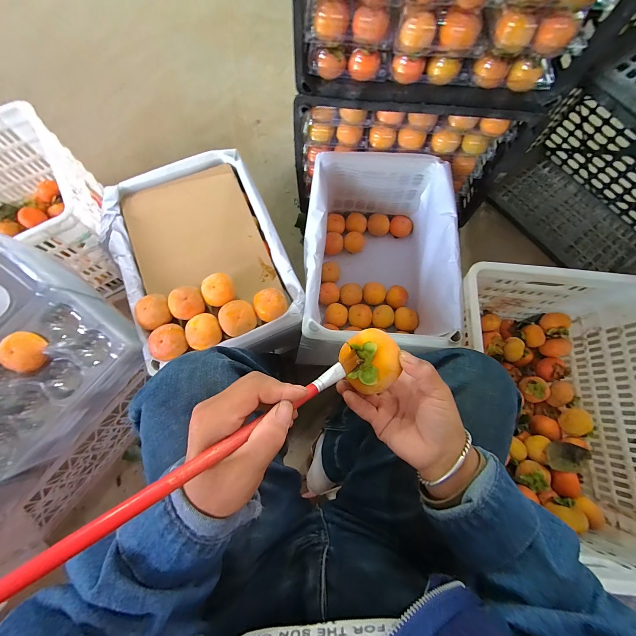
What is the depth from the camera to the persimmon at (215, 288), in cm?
51.3
